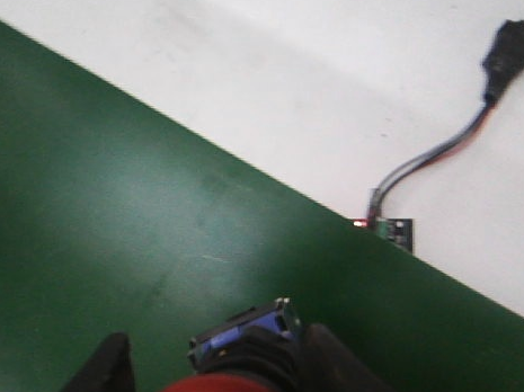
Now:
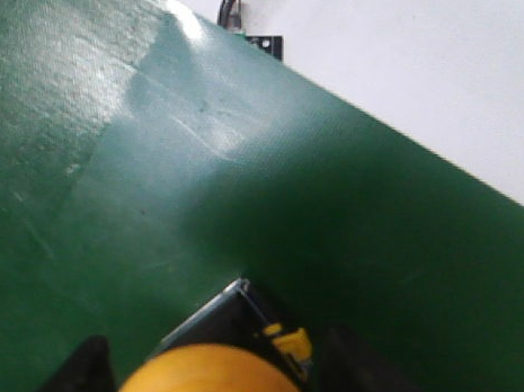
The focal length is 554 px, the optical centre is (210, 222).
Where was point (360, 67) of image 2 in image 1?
[479, 242]
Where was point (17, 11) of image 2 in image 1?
[244, 235]
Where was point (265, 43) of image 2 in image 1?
[398, 224]
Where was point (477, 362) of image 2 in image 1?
out of view
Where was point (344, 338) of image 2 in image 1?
on the gripper
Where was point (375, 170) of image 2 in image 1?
out of view
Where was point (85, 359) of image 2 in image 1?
on the gripper
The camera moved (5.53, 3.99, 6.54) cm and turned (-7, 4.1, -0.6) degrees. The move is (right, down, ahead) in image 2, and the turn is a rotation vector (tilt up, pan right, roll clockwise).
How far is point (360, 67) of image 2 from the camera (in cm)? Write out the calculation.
Match in image 1: (479, 242)
Lens distortion: small
With the camera's turn undone = (479, 242) rotated by (7, -4.1, 0.6) degrees = (432, 177)
Parallax in y = 177 − 67 = 110 px
Pixels from centre = 177 − 222 = -45 px
Depth = (focal length × move down − pixels from centre × move ahead) ÷ parallax = (554 × 3.99 − (-45) × 6.54) ÷ 110 = (2210.46 − (-294.3)) ÷ 110 = 2504.76 ÷ 110 = 22.8 cm
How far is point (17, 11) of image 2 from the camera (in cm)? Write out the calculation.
Match in image 1: (244, 235)
Lens distortion: small
With the camera's turn undone = (244, 235) rotated by (7, -4.1, 0.6) degrees = (205, 167)
Parallax in x = 205 − 17 = 188 px
Pixels from centre = 205 − 210 = -5 px
Depth = (focal length × move right − pixels from centre × move ahead) ÷ parallax = (554 × 5.53 − (-5) × 6.54) ÷ 188 = (3063.62 − (-32.7)) ÷ 188 = 3096.32 ÷ 188 = 16.5 cm
